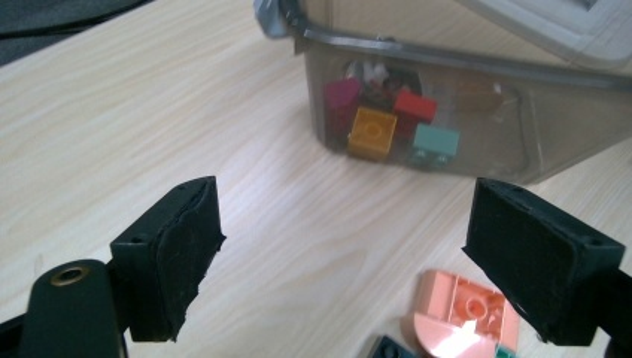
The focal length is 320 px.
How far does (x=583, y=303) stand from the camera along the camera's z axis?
0.211ft

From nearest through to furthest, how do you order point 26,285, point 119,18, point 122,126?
point 26,285, point 122,126, point 119,18

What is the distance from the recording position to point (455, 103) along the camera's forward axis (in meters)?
0.19

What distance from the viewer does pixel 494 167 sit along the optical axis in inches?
9.64

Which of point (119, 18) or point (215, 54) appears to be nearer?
point (215, 54)

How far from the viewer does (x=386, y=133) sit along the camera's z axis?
0.753 ft

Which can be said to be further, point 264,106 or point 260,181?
point 264,106

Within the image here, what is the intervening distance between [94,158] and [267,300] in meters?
0.19

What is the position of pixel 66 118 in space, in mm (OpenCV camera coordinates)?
(-225, -54, 291)

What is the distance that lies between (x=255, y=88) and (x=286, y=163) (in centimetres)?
8.8

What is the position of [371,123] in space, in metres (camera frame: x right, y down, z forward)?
(0.040, -0.038, 0.222)

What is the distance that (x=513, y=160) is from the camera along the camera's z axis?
0.23 meters

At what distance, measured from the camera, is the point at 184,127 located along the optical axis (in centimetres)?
28.7

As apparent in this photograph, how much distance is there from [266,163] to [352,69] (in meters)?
0.12

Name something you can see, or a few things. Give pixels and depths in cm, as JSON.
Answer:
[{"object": "salmon brick", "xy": [464, 313], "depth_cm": 20.1}]

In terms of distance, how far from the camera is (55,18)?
50.65 inches

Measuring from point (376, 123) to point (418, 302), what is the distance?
12.5 centimetres

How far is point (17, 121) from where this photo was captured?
289 millimetres
